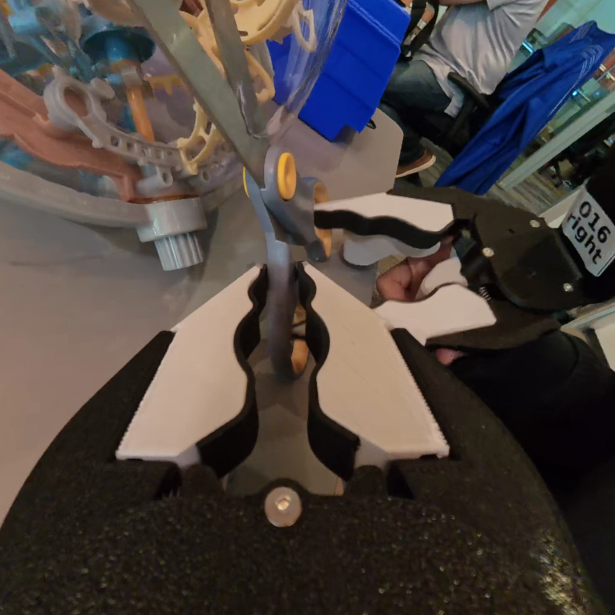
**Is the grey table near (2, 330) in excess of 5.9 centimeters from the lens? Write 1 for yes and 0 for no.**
1

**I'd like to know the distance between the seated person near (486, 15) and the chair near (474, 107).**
32.9 centimeters

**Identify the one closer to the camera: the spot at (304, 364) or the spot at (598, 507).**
the spot at (304, 364)

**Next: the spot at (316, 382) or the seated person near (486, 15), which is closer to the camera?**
the spot at (316, 382)

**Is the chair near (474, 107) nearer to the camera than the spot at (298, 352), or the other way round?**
the spot at (298, 352)

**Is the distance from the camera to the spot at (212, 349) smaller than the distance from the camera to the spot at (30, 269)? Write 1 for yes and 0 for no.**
1

